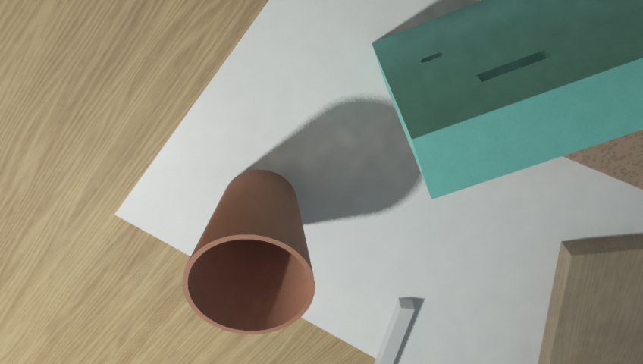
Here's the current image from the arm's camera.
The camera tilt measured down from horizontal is 59 deg.
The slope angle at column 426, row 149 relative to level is 0 deg.
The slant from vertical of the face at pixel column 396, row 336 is 90 deg.
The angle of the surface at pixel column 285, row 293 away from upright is 7 deg.
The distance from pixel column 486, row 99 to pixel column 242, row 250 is 0.21 m.
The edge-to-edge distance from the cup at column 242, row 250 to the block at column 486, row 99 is 0.08 m.
